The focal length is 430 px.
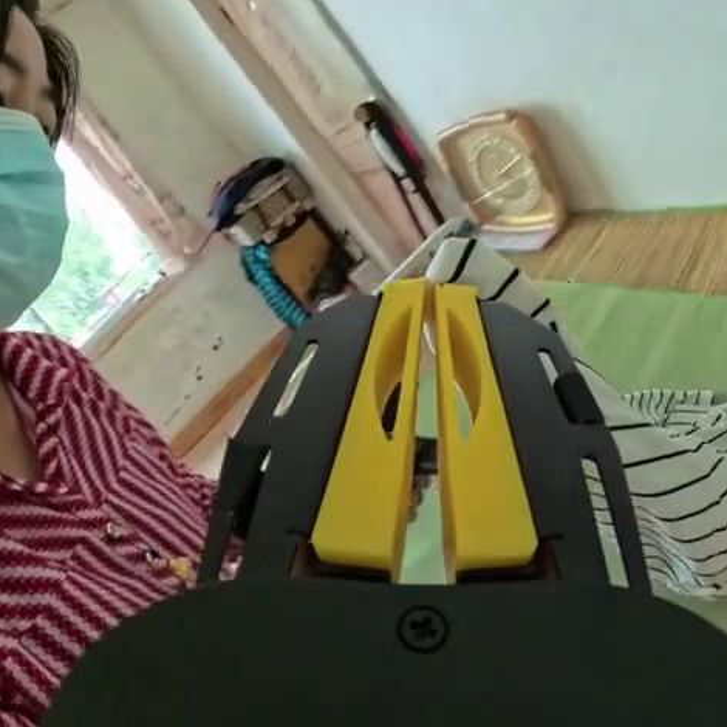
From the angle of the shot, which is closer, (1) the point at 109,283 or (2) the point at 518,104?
(2) the point at 518,104

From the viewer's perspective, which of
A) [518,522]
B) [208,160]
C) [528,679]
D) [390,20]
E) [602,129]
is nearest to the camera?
[528,679]

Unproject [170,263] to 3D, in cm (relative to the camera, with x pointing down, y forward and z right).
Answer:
(-61.0, 266.4, -127.5)

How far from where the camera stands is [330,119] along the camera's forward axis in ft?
5.356

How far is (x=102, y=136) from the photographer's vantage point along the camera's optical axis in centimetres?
231.6

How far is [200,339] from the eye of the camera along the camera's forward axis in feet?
9.532

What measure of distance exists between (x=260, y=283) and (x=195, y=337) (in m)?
0.676

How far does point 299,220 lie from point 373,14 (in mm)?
1446

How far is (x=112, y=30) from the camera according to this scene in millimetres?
2146

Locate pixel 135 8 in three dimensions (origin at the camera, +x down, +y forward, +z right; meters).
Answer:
(-2.280, 2.099, -1.665)

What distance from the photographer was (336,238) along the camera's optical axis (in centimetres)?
242.5

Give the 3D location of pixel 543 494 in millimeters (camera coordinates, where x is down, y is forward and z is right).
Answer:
(23, 68, 30)

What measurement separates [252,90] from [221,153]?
0.917 m

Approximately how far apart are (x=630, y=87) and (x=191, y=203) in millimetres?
2701

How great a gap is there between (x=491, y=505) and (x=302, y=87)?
6.373 ft

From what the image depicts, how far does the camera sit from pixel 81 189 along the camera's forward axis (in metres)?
2.638

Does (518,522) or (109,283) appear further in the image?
(109,283)

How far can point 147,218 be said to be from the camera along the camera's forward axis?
252.0 centimetres

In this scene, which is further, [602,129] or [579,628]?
[602,129]

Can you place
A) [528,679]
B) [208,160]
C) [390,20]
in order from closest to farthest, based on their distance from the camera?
[528,679], [390,20], [208,160]

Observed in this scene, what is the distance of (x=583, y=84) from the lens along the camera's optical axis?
0.644 meters

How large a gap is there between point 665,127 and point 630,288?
314mm

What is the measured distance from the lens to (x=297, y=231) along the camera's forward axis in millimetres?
2319
